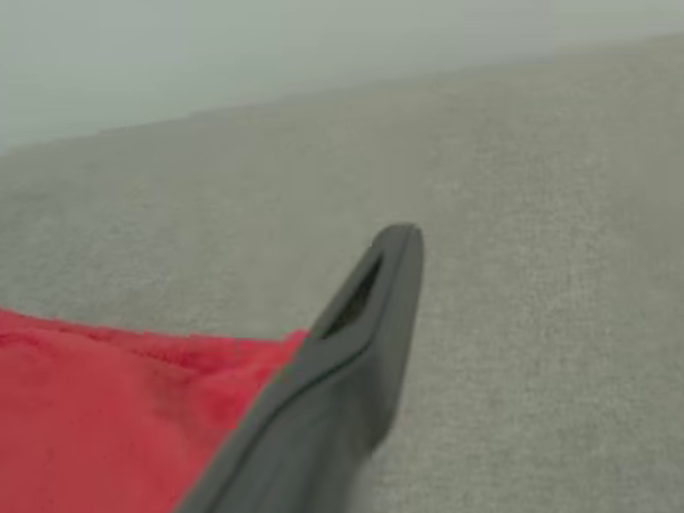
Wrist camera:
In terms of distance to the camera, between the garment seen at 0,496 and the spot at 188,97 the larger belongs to the spot at 188,97.
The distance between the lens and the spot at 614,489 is 0.227 m.
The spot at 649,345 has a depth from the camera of 0.257 m.
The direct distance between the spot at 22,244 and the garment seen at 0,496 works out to 0.229 m.
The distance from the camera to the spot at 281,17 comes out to 0.703 m.
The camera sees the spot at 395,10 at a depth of 0.665 m.
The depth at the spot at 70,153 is 0.604 m.
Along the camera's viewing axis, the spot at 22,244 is 0.497 m out.
